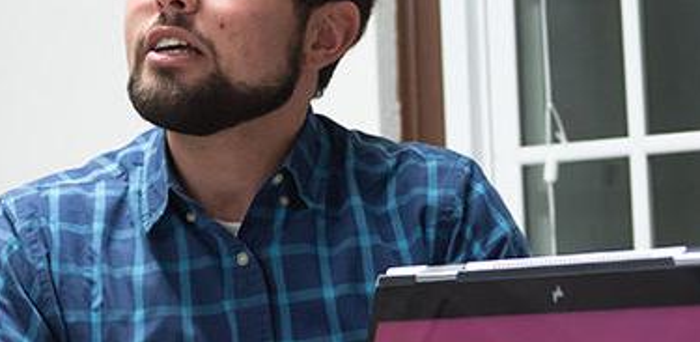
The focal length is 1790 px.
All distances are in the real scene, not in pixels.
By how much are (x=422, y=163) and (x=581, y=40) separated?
1114 millimetres

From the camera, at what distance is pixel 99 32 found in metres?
3.36

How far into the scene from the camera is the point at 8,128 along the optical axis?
346cm

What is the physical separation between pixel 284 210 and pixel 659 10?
4.01 feet

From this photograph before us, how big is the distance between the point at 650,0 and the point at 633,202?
334 millimetres

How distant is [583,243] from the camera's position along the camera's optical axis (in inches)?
115

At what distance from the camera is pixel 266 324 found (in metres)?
1.78

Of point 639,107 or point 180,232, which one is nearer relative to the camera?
point 180,232

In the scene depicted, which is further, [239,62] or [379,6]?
[379,6]

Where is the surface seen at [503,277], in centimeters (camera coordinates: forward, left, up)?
(119, -10, -7)

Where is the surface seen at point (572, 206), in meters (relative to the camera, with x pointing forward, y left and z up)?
(2.93, -0.36, -0.06)

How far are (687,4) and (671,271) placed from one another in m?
1.79

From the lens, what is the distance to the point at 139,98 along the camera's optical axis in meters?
1.74

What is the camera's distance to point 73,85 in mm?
3379

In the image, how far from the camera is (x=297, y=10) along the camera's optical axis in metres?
1.85

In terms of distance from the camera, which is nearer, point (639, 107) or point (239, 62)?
point (239, 62)

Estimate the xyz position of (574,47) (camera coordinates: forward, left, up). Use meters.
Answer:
(2.96, -0.37, 0.20)

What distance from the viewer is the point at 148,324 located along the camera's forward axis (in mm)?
1764

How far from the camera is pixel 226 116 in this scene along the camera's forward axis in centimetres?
177

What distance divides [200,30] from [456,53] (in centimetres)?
126

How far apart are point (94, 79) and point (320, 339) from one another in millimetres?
1657
